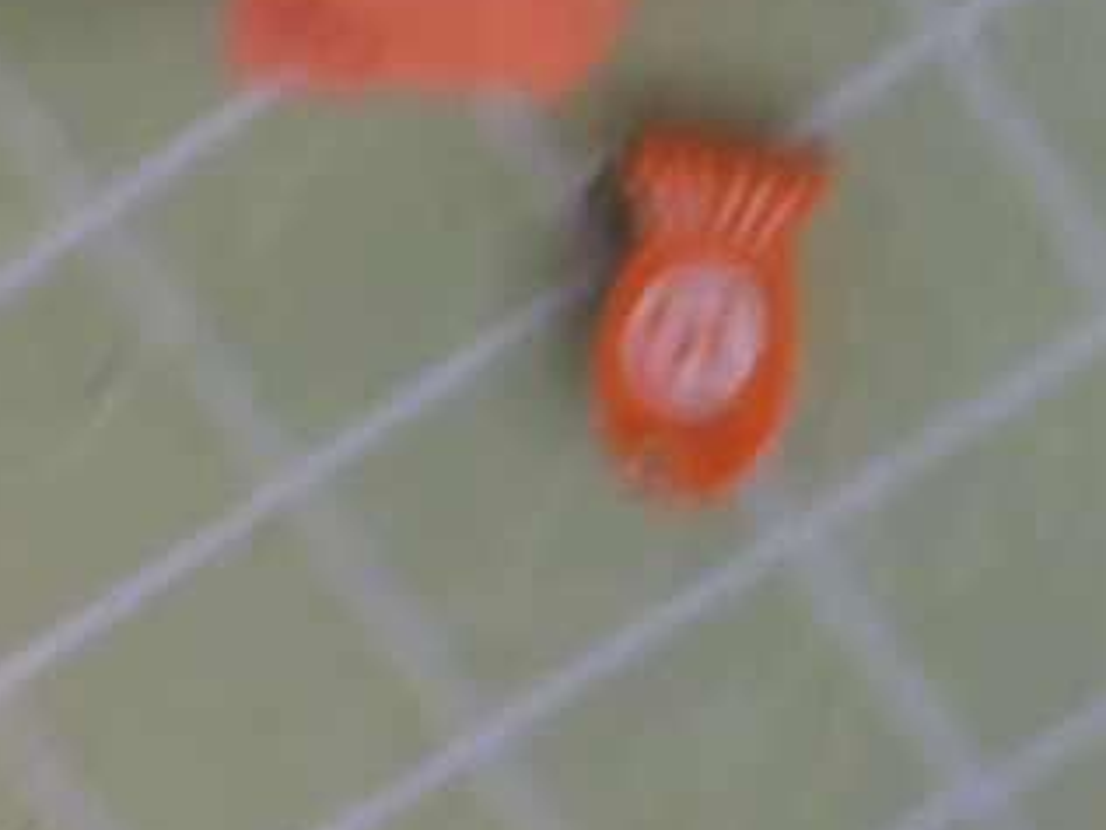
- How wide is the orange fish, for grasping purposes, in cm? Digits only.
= 2.2
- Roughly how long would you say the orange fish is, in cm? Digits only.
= 4.2
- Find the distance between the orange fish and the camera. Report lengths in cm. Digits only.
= 24.2
